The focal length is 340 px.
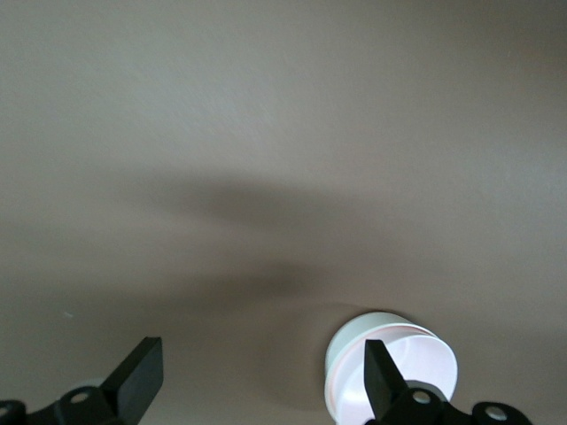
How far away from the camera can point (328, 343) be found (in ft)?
1.114

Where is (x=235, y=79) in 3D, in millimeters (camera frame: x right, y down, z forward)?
(-41, -111, 276)

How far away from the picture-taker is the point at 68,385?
31.4cm

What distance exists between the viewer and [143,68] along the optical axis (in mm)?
265

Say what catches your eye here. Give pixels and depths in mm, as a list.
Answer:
- bowl [429, 361]: 302 mm

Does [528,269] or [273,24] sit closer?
[273,24]

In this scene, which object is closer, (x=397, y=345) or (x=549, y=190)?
(x=397, y=345)

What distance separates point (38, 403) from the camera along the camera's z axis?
31.3 cm

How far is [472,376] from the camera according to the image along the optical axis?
37.0 centimetres

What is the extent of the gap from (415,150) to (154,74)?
228 millimetres

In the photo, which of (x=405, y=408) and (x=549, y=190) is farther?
(x=549, y=190)

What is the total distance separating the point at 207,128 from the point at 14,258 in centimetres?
19.4

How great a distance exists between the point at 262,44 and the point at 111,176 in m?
0.163

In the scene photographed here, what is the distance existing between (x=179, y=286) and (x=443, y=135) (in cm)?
27.3

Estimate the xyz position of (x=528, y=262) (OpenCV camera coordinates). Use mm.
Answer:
(248, 47, 348)

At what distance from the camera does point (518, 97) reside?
0.308m

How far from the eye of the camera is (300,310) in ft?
1.074

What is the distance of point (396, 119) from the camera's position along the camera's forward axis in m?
0.299
